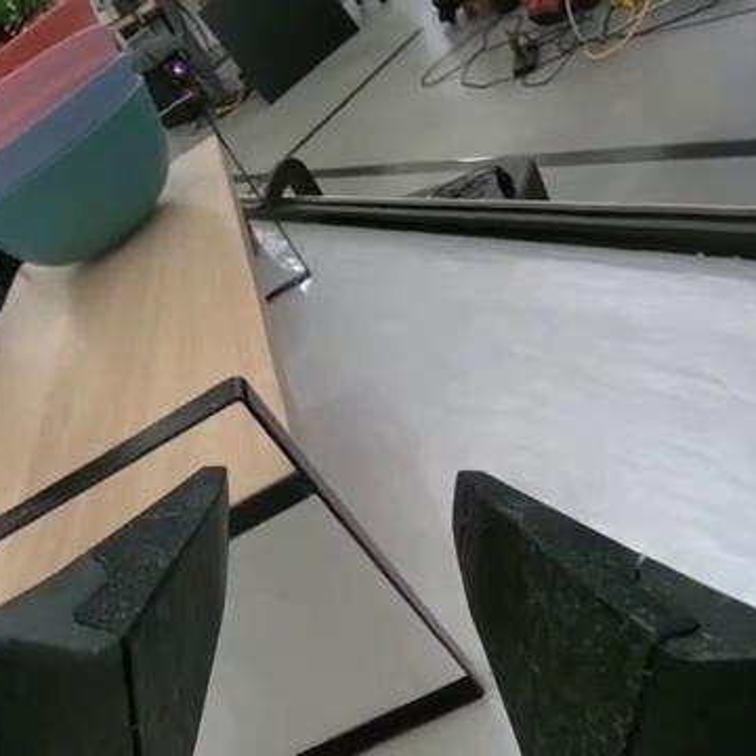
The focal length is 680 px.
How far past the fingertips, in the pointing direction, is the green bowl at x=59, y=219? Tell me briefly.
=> 358 mm more.
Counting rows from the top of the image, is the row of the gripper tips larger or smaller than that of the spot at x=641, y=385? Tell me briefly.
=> The row number is larger for the gripper tips.
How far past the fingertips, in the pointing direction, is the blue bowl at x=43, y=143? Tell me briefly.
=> 340 mm more.
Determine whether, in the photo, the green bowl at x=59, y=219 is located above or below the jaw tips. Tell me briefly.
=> The green bowl at x=59, y=219 appears above the jaw tips in the photo.
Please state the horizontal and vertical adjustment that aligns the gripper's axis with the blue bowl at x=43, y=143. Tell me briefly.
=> Approximately 158 mm left and 48 mm up.
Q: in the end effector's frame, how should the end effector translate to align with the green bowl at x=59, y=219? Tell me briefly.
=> 158 mm left and 0 mm up, roughly.
